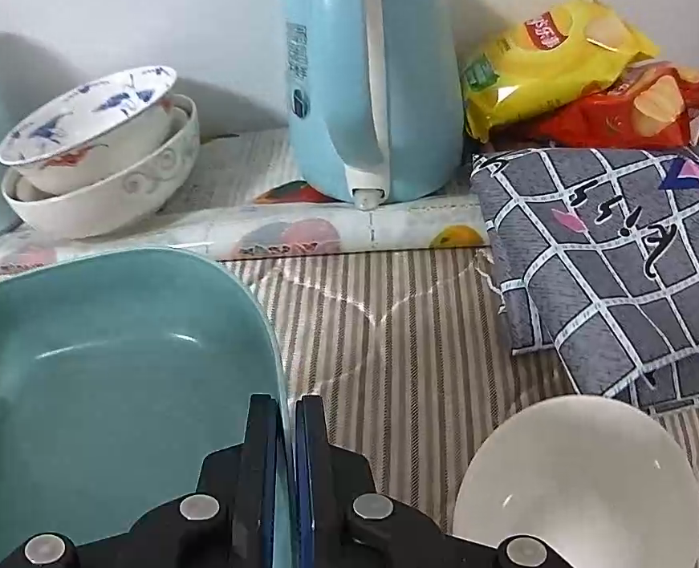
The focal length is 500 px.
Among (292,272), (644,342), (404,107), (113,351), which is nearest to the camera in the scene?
(113,351)

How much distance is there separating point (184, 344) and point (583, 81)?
1.173 ft

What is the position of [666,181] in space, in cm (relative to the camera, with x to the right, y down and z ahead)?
(22.2, -6.9, 28.7)

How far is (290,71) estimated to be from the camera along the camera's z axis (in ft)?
1.13

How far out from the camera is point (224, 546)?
0.235 feet

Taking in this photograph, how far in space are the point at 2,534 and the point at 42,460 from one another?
0.109ft

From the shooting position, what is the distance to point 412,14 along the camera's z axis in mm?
295

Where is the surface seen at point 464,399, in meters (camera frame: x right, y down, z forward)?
(0.070, 0.069, 0.286)

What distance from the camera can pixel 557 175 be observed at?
0.31 meters

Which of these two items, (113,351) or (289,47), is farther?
(289,47)

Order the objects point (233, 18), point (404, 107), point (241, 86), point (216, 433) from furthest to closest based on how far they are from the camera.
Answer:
point (241, 86) → point (233, 18) → point (404, 107) → point (216, 433)

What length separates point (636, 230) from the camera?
0.955ft

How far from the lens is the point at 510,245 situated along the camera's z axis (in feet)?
0.96

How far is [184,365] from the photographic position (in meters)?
0.16

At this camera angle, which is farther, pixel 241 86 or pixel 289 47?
pixel 241 86

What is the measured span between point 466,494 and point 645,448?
0.10 m

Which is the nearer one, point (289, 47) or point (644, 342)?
point (644, 342)

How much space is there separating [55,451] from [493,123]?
0.38 metres

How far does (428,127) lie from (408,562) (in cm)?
32.7

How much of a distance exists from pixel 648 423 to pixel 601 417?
0.03 metres

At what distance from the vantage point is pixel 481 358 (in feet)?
1.00

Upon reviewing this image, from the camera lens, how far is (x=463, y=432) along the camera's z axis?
0.895ft

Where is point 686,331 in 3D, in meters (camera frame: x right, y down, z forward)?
(0.214, 0.029, 0.258)
